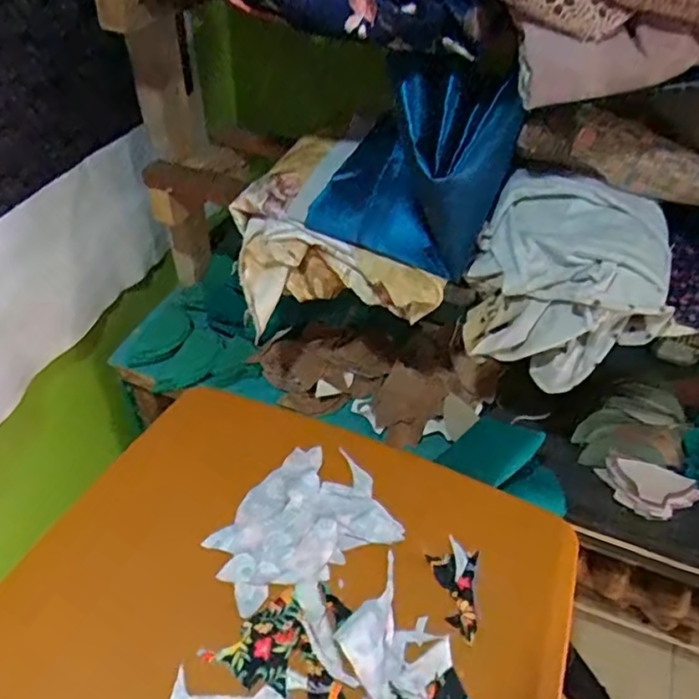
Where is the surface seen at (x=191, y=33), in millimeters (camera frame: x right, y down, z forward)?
(-239, -480, 939)

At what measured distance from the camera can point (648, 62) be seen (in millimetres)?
475

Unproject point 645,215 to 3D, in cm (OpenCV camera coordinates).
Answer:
(28.8, -13.1, 60.4)

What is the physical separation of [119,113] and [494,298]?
0.547 metres

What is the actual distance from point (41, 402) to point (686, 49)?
923 millimetres

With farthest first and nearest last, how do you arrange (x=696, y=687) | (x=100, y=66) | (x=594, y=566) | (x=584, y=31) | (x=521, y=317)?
(x=696, y=687), (x=594, y=566), (x=100, y=66), (x=521, y=317), (x=584, y=31)

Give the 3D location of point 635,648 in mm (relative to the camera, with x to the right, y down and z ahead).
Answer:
(551, 575, 1192)

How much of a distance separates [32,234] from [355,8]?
1.656 feet

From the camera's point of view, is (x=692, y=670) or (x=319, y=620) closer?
(x=319, y=620)

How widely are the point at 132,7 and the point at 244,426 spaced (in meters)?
0.482

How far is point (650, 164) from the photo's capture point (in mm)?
590

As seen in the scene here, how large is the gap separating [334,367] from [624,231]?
0.430 metres

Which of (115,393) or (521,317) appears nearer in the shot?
(521,317)

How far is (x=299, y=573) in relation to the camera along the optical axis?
0.574 metres

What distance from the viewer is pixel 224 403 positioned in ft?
2.394

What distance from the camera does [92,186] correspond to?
839 millimetres

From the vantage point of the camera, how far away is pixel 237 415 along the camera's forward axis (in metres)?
0.727

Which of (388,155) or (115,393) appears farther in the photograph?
(115,393)

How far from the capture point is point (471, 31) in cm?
53.0

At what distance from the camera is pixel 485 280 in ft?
2.100

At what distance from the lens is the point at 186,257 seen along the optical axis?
3.187 ft

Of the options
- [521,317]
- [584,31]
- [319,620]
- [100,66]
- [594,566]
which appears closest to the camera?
[584,31]

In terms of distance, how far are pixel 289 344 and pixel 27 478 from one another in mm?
456
